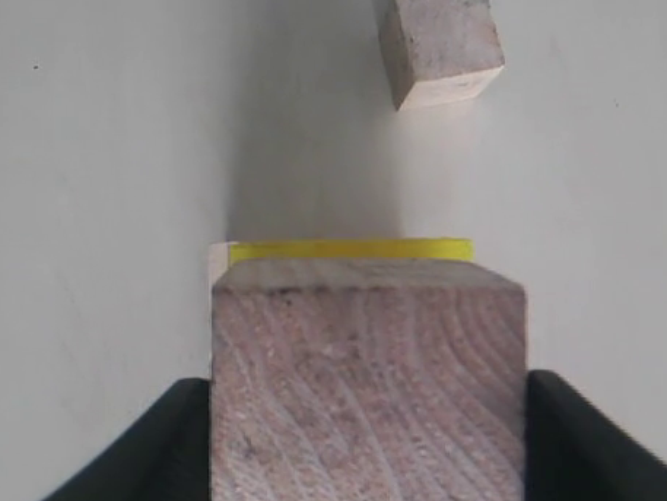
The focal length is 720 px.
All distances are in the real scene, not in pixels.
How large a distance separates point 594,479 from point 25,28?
0.309m

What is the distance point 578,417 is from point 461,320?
0.020 meters

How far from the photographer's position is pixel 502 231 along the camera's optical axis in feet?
1.062

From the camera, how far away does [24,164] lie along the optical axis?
309 mm

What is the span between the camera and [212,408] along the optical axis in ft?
0.334

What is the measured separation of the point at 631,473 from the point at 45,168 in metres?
0.282

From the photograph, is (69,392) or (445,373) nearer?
(445,373)

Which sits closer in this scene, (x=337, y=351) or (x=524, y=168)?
(x=337, y=351)

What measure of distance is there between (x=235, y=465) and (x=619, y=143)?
0.293 metres

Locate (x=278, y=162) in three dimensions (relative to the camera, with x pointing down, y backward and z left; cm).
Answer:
(-3.9, -31.8, 2.5)

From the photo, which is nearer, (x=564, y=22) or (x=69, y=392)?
(x=69, y=392)

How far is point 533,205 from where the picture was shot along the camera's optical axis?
32.6 centimetres

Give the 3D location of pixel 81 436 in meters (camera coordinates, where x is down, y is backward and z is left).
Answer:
(0.075, -0.298, 0.102)

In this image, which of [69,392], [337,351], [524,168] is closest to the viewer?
[337,351]

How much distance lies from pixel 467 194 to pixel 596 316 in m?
0.080

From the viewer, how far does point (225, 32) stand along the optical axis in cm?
32.3

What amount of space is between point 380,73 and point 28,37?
15.4 centimetres

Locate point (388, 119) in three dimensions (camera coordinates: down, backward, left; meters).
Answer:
(-0.060, -0.325, -0.025)

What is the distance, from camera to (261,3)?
1.070ft

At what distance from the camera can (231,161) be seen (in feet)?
1.038

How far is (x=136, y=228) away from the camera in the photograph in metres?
0.309

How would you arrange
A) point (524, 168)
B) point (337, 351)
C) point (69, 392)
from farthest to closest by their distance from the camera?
point (524, 168), point (69, 392), point (337, 351)

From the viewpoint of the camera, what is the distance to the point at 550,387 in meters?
0.105
